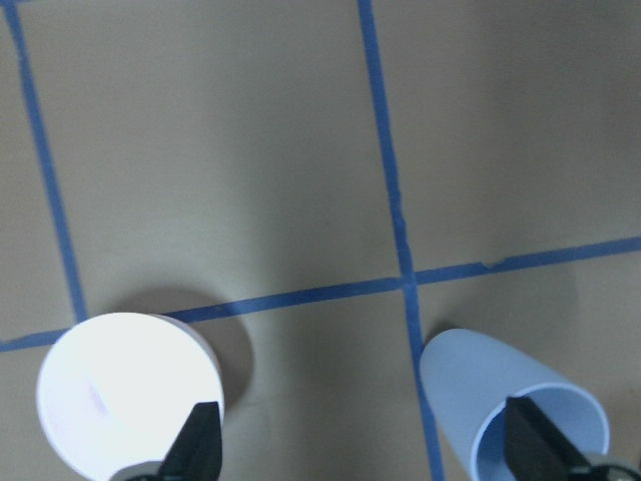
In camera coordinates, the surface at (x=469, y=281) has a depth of 13 inches.
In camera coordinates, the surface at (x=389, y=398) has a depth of 13 inches.
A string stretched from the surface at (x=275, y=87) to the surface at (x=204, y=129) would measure 2 inches.
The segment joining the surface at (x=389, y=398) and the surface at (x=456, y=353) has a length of 3 inches.
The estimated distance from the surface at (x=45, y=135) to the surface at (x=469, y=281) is 13 inches.
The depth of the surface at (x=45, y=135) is 13 inches.
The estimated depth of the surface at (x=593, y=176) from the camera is 13 inches.
